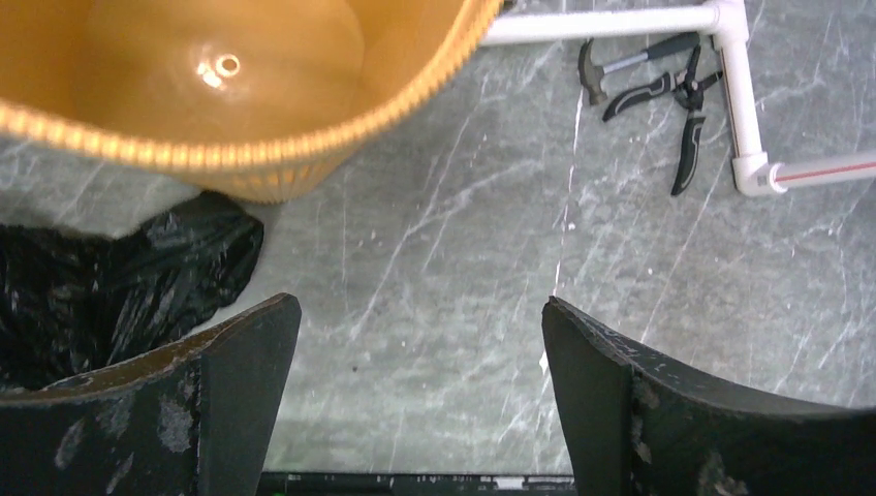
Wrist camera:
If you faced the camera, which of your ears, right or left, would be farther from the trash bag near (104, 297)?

left

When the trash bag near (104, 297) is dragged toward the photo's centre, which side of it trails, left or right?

left

